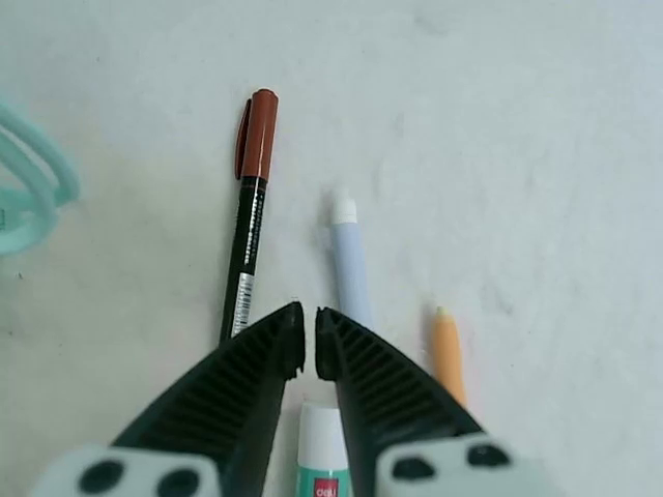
Which is closer to where the photo was taken from, the spot at (334, 355) or the spot at (484, 245)?
a: the spot at (334, 355) b: the spot at (484, 245)
Answer: a
The spot at (418, 446) and the spot at (377, 23): which of them is farther from the lens?
a: the spot at (418, 446) b: the spot at (377, 23)
Answer: b
From where this photo was taken, how far away is the spot at (583, 317)?
a: 360 millimetres b: 210 millimetres
Answer: b
Less than 100 millimetres from the camera: is that where the spot at (204, 349) is?
a: No b: Yes
Answer: a
How far back from the lens is the spot at (98, 113)?
a: 211 millimetres b: 340 millimetres
Answer: a
I'd like to know the distance between the spot at (334, 355) and the spot at (583, 317).
a: 144 millimetres b: 50 millimetres c: 84 millimetres
Answer: a
